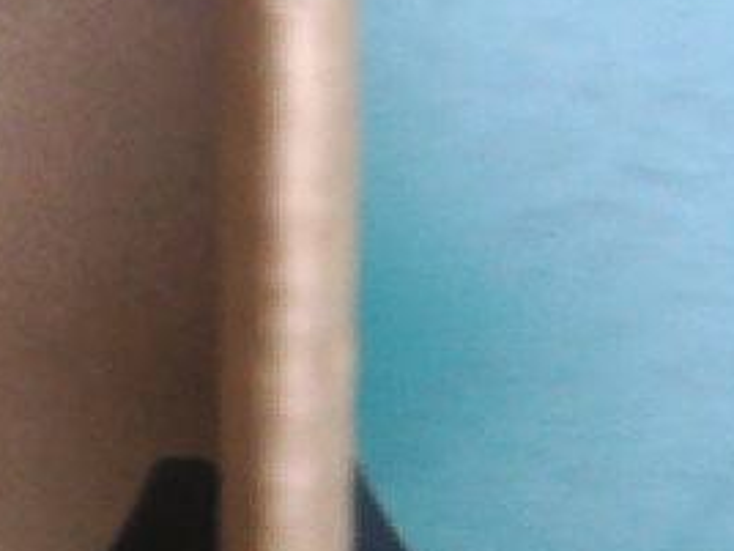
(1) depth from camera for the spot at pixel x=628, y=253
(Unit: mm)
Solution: That's 174 mm.
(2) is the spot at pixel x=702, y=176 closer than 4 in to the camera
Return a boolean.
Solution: False
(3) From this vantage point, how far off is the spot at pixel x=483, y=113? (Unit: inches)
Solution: Approximately 6.7 in.
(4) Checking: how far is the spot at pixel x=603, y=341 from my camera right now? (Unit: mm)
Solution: Somewhere near 176 mm.
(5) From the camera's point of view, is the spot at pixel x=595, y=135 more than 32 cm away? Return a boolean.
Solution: False
